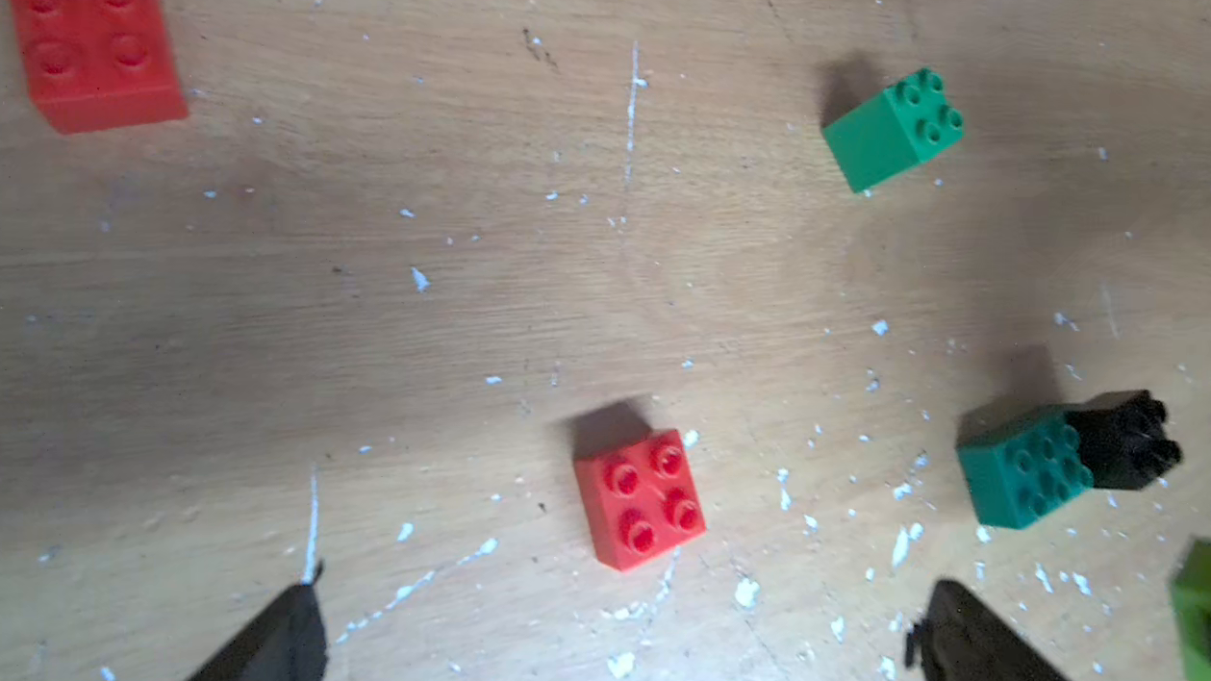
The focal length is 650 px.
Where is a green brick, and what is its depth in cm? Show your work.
Position in the image: (904, 125)
Edge pixels: (876, 96), (914, 166)
Size in the image = √((914 − 876)² + (166 − 96)²) = 80 px
Actual size ≈ 3.1 cm
Distance = focal length × actual size / size in the image = 650 × 3.1 / 80 = 25.2 cm
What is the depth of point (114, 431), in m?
0.170
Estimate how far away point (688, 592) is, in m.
0.220
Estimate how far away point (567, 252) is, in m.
0.233
